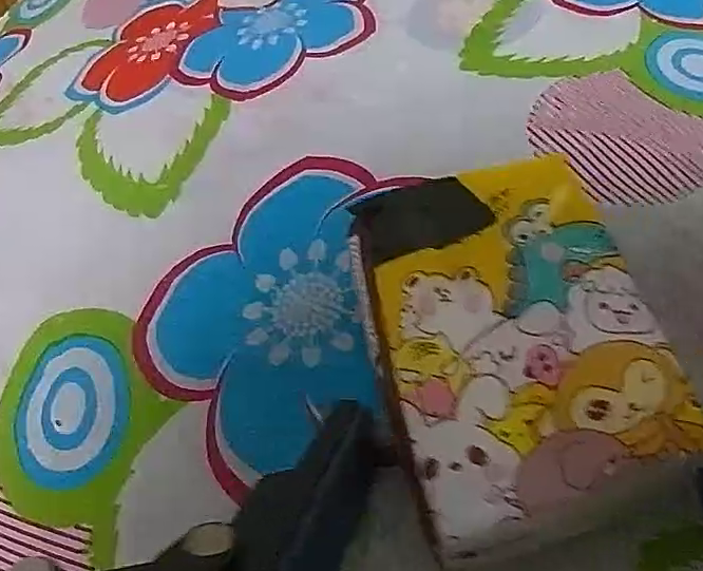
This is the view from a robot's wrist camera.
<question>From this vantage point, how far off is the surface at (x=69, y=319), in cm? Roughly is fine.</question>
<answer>17 cm from the camera.</answer>
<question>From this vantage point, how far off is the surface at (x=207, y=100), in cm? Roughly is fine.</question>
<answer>21 cm from the camera.</answer>
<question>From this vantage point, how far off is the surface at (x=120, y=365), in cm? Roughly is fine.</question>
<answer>15 cm from the camera.</answer>
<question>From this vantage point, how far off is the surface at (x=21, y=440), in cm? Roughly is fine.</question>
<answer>15 cm from the camera.</answer>
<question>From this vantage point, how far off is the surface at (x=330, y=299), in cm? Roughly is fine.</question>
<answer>15 cm from the camera.</answer>
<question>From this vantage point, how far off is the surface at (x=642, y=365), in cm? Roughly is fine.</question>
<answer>10 cm from the camera.</answer>
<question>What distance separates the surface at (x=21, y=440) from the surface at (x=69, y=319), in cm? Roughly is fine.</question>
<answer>My estimate is 4 cm.</answer>
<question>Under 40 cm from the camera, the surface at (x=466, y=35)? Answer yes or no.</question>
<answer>Yes.</answer>
